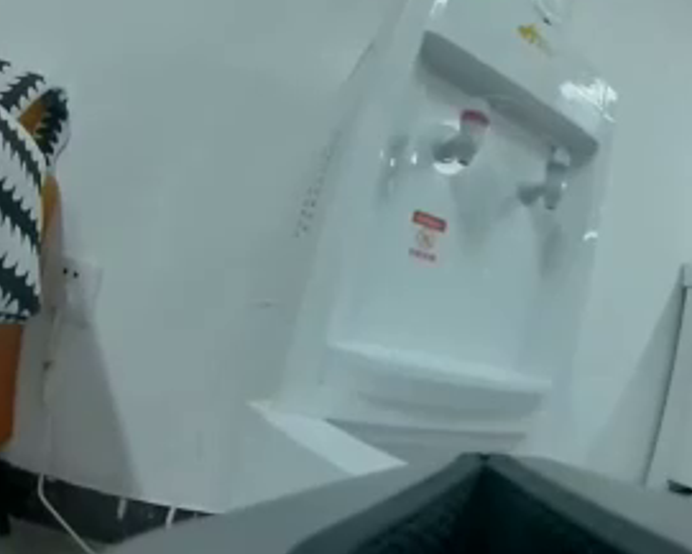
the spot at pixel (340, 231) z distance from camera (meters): 0.31
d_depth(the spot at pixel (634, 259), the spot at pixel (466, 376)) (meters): 0.46
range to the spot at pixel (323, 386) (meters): 0.30
